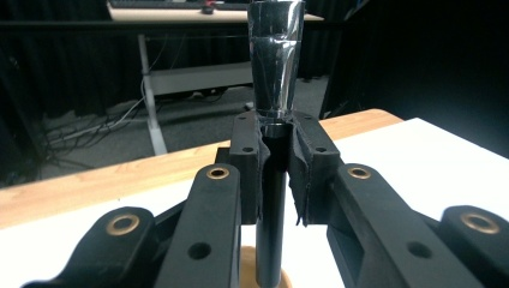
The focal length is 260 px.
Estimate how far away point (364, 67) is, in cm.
128.0
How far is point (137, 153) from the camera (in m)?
1.565
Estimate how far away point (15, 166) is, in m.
1.133
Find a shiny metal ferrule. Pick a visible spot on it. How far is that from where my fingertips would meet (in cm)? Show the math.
Where the fingertips would meet: at (277, 148), depth ≈ 11.2 cm
Shiny metal ferrule: at (274, 17), depth ≈ 7.8 cm
Ahead = object depth − fingertip depth = 7.8 − 11.2 = -3.4 cm
Right of the fingertips ≈ -0.4 cm
Down from the fingertips ≈ -4.0 cm
Distance = √(ahead² + right² + down²) = √((-3.4)² + (-0.4)² + (-4.0)²) = 5.3 cm
